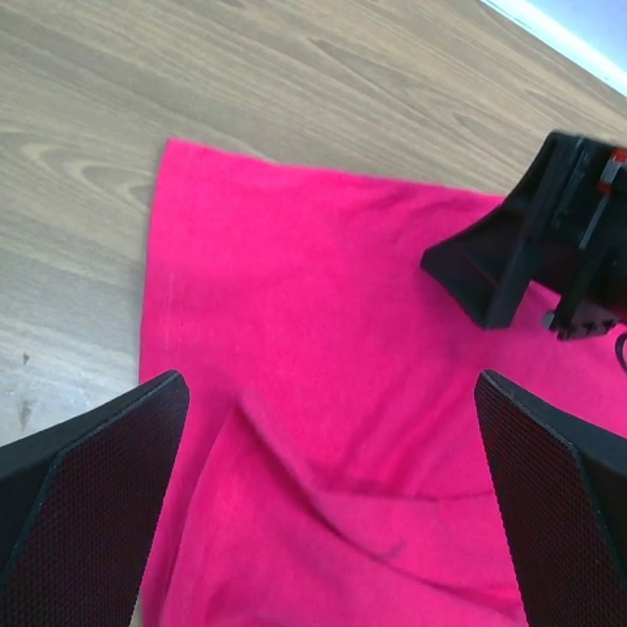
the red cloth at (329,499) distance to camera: 279 mm
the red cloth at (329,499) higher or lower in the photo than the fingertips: lower
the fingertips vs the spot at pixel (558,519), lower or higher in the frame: higher
